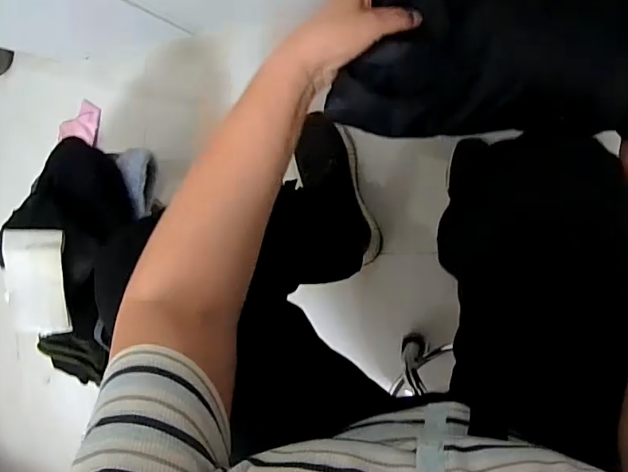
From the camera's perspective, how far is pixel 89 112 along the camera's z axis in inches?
36.37

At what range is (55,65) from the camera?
93.8cm

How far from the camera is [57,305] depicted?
0.502m

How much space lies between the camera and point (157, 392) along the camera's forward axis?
258 millimetres

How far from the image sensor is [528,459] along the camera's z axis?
23.7 centimetres

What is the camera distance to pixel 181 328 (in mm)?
308

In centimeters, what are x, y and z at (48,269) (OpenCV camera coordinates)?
(-30.4, 4.9, 49.5)

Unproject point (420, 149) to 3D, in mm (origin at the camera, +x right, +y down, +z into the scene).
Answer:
(252, -205, 1122)

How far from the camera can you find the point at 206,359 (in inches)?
12.37

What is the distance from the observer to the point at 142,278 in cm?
31.9

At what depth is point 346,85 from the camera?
1.214ft
